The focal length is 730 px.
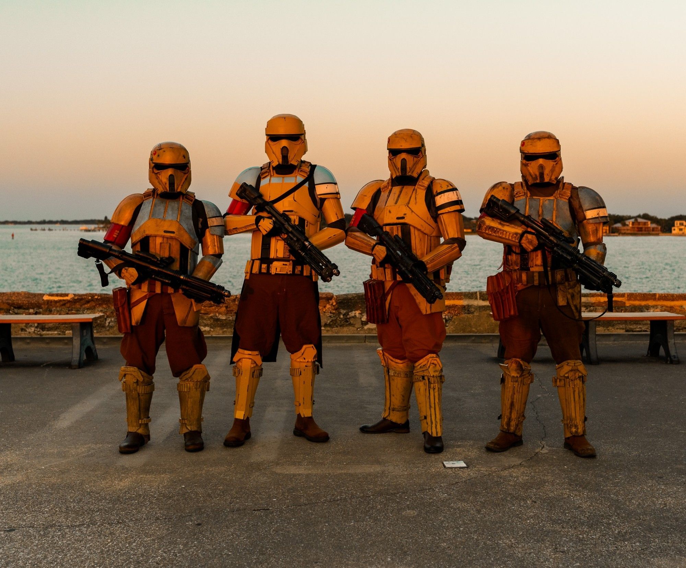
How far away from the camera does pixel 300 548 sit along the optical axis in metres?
3.47

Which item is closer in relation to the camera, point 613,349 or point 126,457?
point 126,457

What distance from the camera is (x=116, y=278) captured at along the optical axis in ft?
180

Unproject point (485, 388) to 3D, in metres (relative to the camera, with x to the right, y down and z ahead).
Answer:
(1.41, 1.03, 7.21)

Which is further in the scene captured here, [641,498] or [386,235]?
[386,235]

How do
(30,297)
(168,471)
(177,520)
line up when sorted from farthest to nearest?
(30,297) → (168,471) → (177,520)

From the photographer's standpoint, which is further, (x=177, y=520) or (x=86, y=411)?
(x=86, y=411)

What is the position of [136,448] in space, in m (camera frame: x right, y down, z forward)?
(-1.45, 1.15, 5.10)

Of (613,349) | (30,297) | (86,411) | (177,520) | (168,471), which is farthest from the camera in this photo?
(30,297)

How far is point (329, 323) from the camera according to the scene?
10.4 m

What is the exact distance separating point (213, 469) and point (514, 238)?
254 centimetres

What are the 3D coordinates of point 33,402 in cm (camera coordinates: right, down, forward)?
(-281, 108, 662)

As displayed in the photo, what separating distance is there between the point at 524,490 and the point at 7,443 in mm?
3658

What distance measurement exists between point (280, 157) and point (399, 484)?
8.15 ft

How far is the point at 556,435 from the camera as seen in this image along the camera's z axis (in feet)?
17.9

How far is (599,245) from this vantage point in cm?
511

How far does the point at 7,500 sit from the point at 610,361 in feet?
22.1

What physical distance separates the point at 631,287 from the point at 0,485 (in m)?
45.7

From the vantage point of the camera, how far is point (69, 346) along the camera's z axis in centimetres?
994

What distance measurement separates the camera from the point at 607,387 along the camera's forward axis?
23.6 feet

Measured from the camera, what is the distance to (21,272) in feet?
218

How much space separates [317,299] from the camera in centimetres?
551

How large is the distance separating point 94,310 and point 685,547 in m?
8.97
